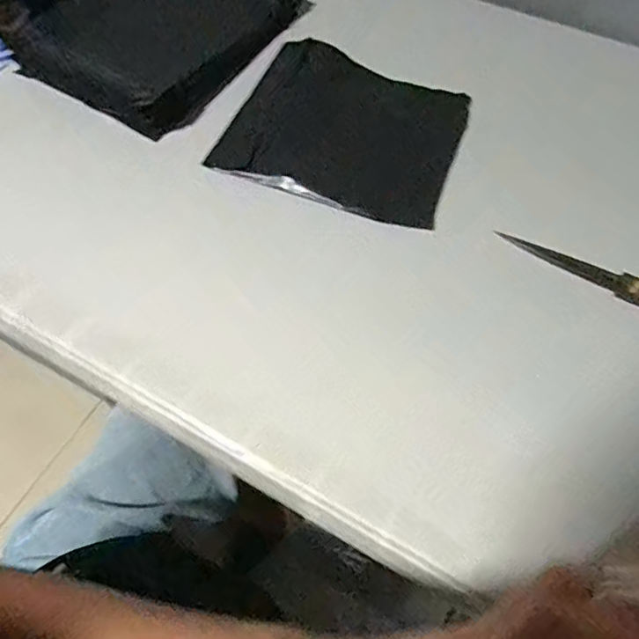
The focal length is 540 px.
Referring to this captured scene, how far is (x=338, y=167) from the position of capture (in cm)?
50.2

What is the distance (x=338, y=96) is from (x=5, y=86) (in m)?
0.343

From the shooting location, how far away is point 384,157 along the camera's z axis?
51.1 centimetres

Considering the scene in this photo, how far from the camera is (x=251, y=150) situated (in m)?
0.513

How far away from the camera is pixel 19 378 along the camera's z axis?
1.448 meters

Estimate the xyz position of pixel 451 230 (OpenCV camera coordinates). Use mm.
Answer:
(118, -80, 480)

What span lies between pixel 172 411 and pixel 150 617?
0.147 meters

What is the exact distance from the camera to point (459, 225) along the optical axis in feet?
1.575

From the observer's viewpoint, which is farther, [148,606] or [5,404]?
[5,404]

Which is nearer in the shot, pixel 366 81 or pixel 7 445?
pixel 366 81

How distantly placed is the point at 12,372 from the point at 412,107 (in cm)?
133.0

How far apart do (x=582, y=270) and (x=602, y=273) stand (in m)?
0.015

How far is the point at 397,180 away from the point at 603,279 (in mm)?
196

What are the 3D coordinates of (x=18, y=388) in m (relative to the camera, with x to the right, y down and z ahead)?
(-0.811, 0.186, 1.445)

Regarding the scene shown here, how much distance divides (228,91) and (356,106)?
138mm

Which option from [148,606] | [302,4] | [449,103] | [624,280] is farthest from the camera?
[302,4]

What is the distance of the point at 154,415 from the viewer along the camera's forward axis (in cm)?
39.3

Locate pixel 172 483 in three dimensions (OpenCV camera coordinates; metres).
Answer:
(-0.154, 0.172, 0.563)

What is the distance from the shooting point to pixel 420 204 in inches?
19.31

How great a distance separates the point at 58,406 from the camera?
149.1 centimetres

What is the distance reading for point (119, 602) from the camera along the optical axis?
11.23 inches

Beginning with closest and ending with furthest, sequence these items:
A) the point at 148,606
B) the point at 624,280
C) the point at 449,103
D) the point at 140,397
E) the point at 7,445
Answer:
1. the point at 148,606
2. the point at 140,397
3. the point at 624,280
4. the point at 449,103
5. the point at 7,445

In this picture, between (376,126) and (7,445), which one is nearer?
(376,126)
